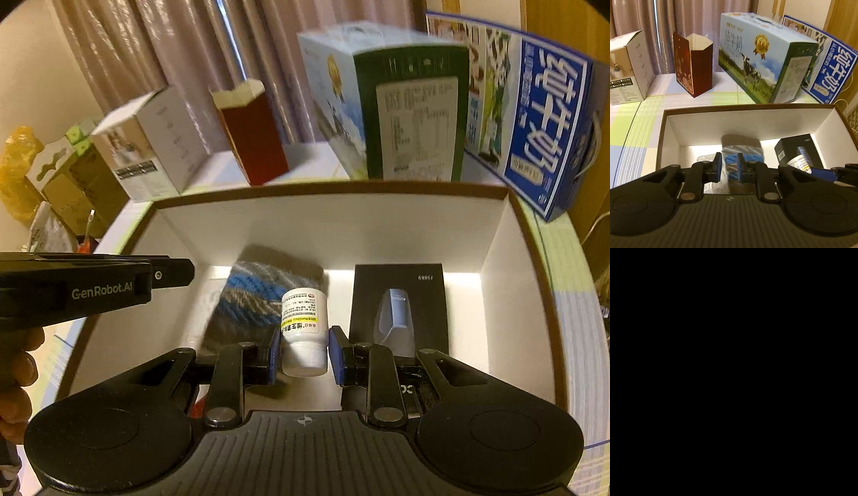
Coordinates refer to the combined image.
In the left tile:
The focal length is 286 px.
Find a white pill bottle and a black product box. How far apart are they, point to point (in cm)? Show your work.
White pill bottle: pixel (305, 324), depth ≈ 13.1 cm
Black product box: pixel (396, 305), depth ≈ 21.6 cm
Difference in the image plane ≈ 7.2 cm
Depth difference = 21.6 − 13.1 = 8.5 cm
Distance = √(difference in the image plane² + depth difference²) = √(7.2² + 8.5²) = 11.1 cm
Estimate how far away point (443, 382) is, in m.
0.067
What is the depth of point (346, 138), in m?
0.319
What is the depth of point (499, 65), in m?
0.222
